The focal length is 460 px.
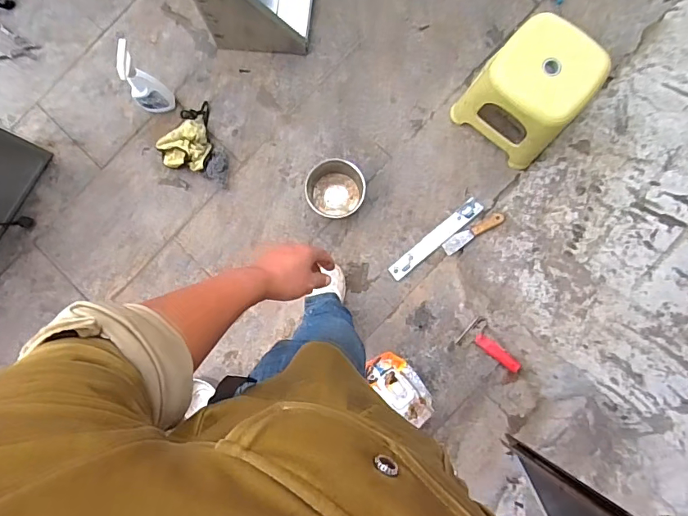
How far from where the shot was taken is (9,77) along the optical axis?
1.38 m

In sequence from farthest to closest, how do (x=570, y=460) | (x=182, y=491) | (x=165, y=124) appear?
(x=165, y=124)
(x=570, y=460)
(x=182, y=491)

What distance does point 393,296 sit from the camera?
130.7cm

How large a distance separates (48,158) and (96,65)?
33.5cm

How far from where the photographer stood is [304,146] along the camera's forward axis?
1356mm

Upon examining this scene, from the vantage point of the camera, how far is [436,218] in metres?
1.35

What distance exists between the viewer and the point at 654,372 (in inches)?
44.75

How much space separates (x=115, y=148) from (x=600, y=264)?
4.631ft

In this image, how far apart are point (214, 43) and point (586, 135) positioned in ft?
3.72

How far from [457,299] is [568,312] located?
273 millimetres

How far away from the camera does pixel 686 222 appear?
1247 mm

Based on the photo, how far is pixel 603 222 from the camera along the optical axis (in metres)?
1.29

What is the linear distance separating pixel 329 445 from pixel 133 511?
0.08 m

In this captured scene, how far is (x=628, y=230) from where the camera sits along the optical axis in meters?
1.27

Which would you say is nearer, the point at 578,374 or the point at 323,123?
the point at 578,374

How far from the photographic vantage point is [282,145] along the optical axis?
135.2 centimetres

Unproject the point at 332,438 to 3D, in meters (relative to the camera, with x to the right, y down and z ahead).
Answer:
(-0.005, 0.072, 0.183)

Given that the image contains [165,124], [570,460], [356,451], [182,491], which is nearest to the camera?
[182,491]

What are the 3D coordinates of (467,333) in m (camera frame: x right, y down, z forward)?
(0.338, 0.210, 1.302)

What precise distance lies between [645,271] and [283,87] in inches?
43.51

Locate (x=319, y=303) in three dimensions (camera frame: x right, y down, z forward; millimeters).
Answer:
(-68, 119, 1203)

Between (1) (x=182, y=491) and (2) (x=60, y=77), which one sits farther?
(2) (x=60, y=77)

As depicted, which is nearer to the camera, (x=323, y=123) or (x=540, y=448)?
(x=540, y=448)
